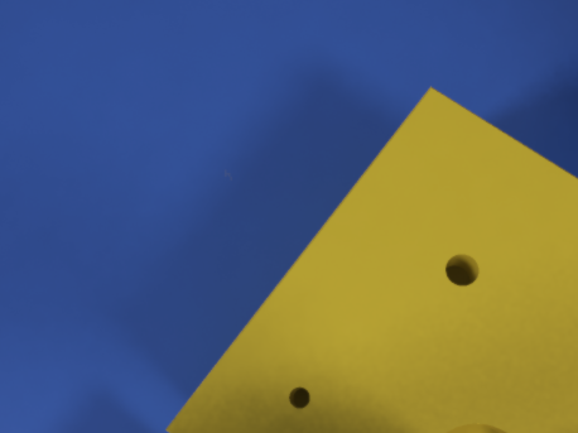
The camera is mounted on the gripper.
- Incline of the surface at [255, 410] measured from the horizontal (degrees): 0°
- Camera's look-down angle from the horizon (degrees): 72°
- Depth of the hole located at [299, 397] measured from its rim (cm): 1 cm
